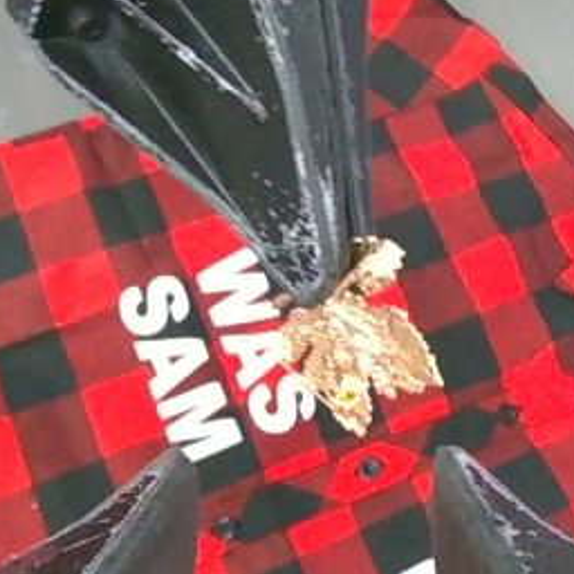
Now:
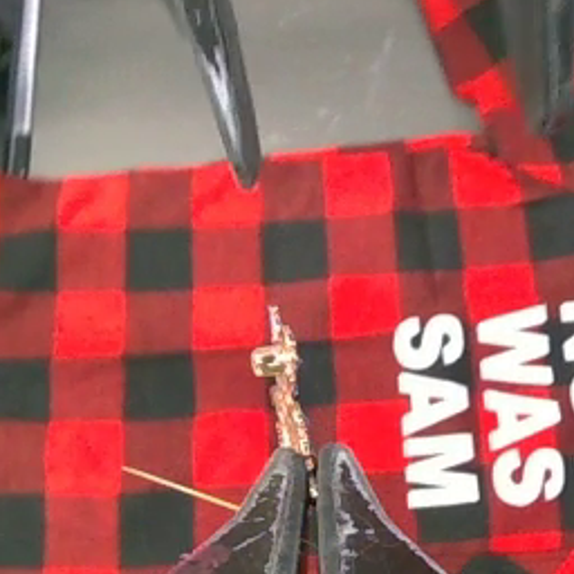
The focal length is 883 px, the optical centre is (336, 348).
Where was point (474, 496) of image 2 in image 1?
[238, 437]
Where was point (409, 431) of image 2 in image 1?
[159, 395]
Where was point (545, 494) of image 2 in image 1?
[302, 415]
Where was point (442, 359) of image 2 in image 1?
[172, 319]
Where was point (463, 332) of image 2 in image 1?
[184, 289]
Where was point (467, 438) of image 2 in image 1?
[216, 385]
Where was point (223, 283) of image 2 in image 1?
out of view
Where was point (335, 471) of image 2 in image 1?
moved
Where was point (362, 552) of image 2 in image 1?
on the gripper
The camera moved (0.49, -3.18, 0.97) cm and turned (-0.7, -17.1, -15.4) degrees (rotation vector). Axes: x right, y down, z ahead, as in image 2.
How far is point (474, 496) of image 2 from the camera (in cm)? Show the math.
In image 1: (238, 437)
Lens distortion: small
Corrected for the turn = (238, 437) rotated by (0.7, 17.1, 15.4) degrees = (482, 433)
Disparity in y = 433 - 496 = -63 px
Pixels from centre = 433 - 348 = 85 px
Depth = (focal length · move down - pixels from centre · move ahead) / disparity = (883 · (-3.18) - 85 · 0.97) / (-63) = (-2807.94 - 82.45) / (-63) = -2890.39 / (-63) = 45.9 cm
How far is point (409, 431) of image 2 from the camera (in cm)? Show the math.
In image 1: (159, 395)
Lens distortion: small
Corrected for the turn = (159, 395) rotated by (0.7, 17.1, 15.4) degrees = (417, 371)
Disparity in y = 371 - 431 = -60 px
Pixels from centre = 371 - 348 = 23 px
Depth = (focal length · move down - pixels from centre · move ahead) / disparity = (883 · (-3.18) - 23 · 0.97) / (-60) = (-2807.94 - 22.31) / (-60) = -2830.25 / (-60) = 47.2 cm
